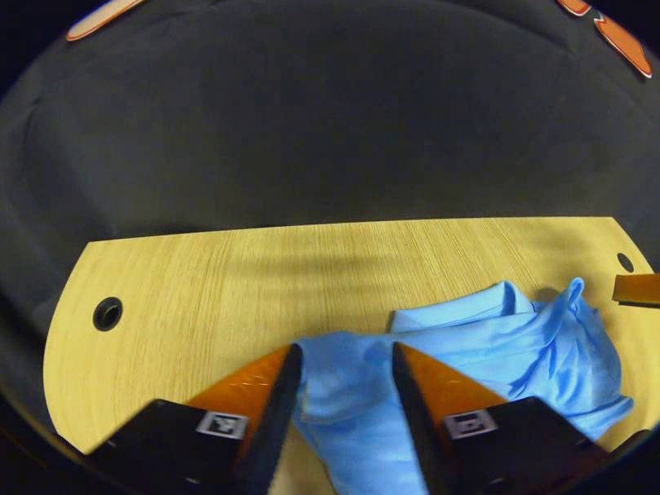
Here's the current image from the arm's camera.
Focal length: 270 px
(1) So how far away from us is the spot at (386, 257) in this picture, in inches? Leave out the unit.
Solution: 11.6
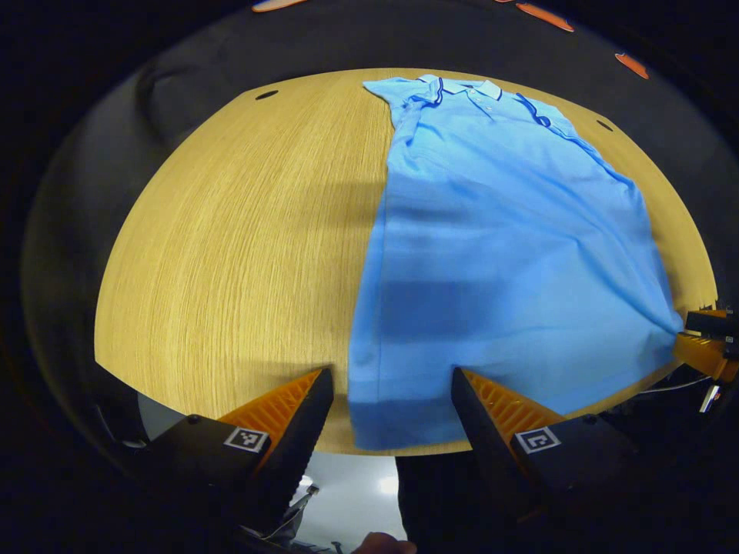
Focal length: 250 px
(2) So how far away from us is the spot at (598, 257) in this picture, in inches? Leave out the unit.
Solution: 5.5
